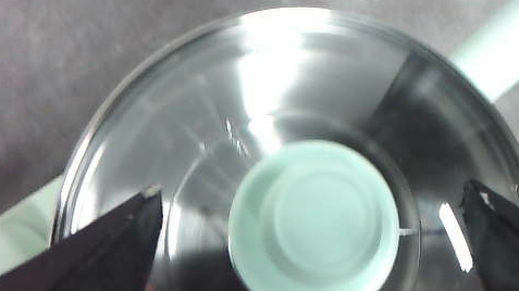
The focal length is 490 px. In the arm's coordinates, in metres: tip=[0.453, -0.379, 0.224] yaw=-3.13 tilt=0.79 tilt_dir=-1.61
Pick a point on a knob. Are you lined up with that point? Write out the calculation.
Knob: pixel (316, 229)
Where the gripper would land if lowered vertically: (317, 198)
Error right in the picture ≈ 0.000 m
Error up in the picture ≈ -0.008 m
Picture right, in the arm's axes = (cos(yaw), sin(yaw)) = (cos(-3.13), sin(-3.13)) = (-1.000, -0.012)
Picture up, in the arm's axes = (-sin(yaw), cos(yaw)) = (0.012, -1.000)
Move = error right × picture right + error up × picture up = 0.000 × (-1.000, -0.012) + (-0.008) × (0.012, -1.000) = (0.000, 0.008) m
Goal = tip + move = (0.453, -0.379) + (0.000, 0.008) = (0.453, -0.371) m
Distance to move = √(0.000² + 0.008²) = 0.008 m
Lined up (within 0.02 m)? 0.008 < 0.02, so yes
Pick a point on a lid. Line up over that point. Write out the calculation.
Lid: pixel (274, 80)
Where the gripper would land if lowered vertically: (317, 198)
Error right in the picture ≈ -0.013 m
Error up in the picture ≈ 0.056 m
Picture right, in the arm's axes = (cos(yaw), sin(yaw)) = (cos(-3.13), sin(-3.13)) = (-1.000, -0.012)
Picture up, in the arm's axes = (-sin(yaw), cos(yaw)) = (0.012, -1.000)
Move = error right × picture right + error up × picture up = -0.013 × (-1.000, -0.012) + 0.056 × (0.012, -1.000) = (0.014, -0.056) m
Goal = tip + move = (0.453, -0.379) + (0.014, -0.056) = (0.467, -0.435) m
Distance to move = √(0.014² + (-0.056)²) = 0.058 m
Lined up before the move (within 0.02 m)? 0.058 ≥ 0.02, so no
